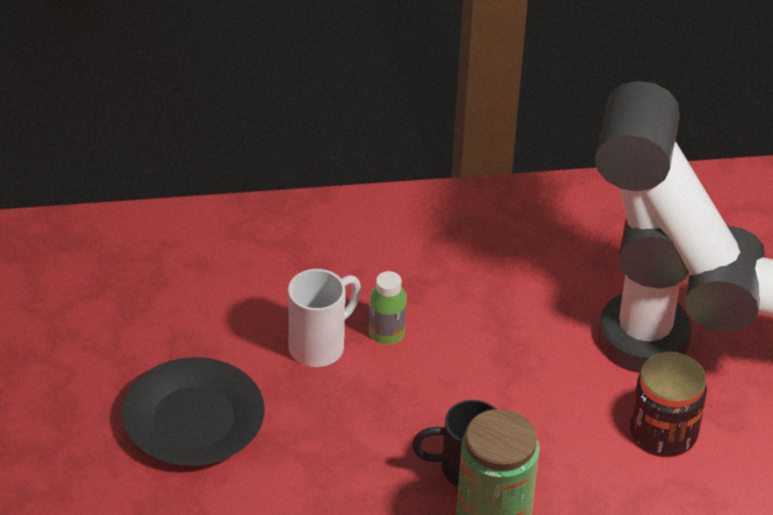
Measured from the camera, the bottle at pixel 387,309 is 297 cm away.
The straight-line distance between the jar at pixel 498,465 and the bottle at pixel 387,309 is 34 cm.
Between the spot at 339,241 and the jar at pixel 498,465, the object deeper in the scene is the spot at 339,241.
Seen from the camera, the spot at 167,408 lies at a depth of 293 cm.
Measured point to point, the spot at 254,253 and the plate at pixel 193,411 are 28 cm apart.
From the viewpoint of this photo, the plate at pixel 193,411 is 293 cm away.
